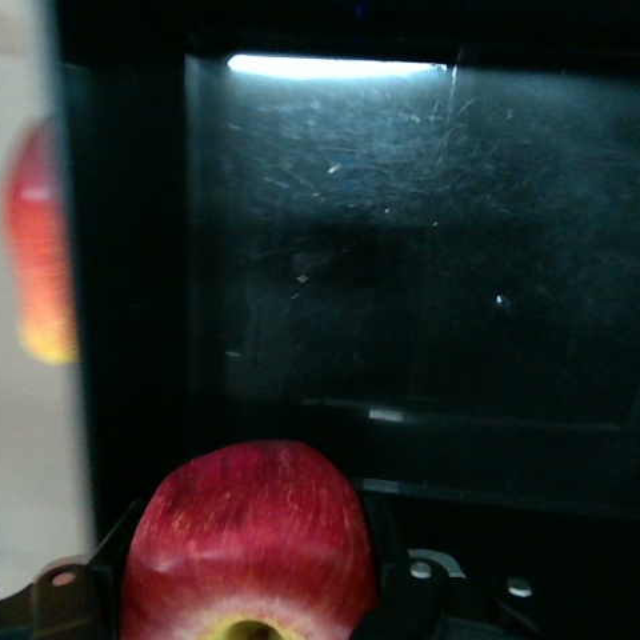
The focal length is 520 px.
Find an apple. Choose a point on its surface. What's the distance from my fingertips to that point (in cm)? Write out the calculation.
Where the fingertips would meet: pixel (261, 521), depth ≈ 16.4 cm
Apple: pixel (252, 550), depth ≈ 11.6 cm
Forward = object depth - fingertip depth = 11.6 - 16.4 = -4.8 cm
Right of the fingertips ≈ 0.1 cm
Down from the fingertips ≈ -1.2 cm
Straight-line distance = √(forward² + right² + down²) = √((-4.8)² + 0.1² + (-1.2)²) = 4.9 cm
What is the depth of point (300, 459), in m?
0.148
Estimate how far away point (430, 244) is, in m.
0.242
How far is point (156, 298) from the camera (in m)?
0.224
